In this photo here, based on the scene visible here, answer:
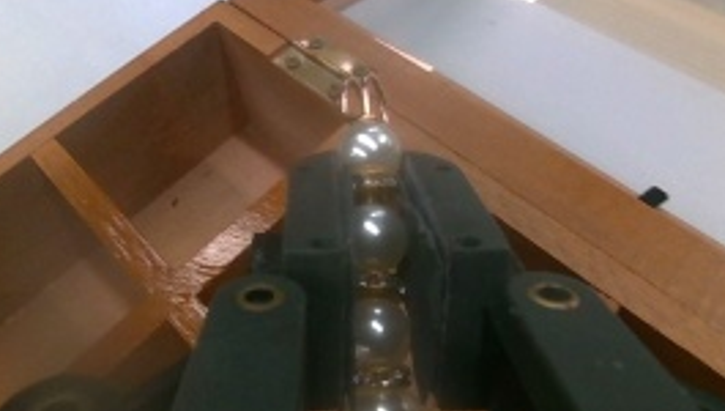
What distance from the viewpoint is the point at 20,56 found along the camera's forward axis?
23.7 cm

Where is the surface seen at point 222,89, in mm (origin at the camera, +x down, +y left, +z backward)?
(-37, 45, -186)

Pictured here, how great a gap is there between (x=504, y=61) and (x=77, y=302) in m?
0.160

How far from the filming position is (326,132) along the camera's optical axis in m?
0.159

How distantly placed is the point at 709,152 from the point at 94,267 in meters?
0.191

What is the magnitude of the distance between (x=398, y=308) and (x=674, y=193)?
12.7 cm

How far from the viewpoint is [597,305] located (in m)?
0.069

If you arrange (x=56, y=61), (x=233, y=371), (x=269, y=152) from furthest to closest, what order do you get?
(x=56, y=61), (x=269, y=152), (x=233, y=371)

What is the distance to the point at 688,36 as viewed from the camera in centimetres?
20.3

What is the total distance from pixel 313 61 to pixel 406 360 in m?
0.096

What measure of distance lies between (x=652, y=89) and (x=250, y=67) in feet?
0.424

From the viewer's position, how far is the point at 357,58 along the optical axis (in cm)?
15.7

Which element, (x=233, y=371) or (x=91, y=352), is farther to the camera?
(x=91, y=352)

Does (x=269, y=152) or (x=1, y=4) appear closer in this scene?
(x=269, y=152)

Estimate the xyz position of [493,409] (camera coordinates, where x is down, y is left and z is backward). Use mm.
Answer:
(25, -16, -75)

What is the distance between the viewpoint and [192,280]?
0.409 ft

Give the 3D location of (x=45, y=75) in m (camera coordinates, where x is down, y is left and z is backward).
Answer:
(-0.053, 0.130, -0.230)

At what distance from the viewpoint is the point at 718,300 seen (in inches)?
4.67

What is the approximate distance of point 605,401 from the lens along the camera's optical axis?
55mm

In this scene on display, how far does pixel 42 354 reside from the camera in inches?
6.63

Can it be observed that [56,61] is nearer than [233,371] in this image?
No

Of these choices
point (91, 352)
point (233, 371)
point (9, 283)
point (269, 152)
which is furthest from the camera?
point (269, 152)
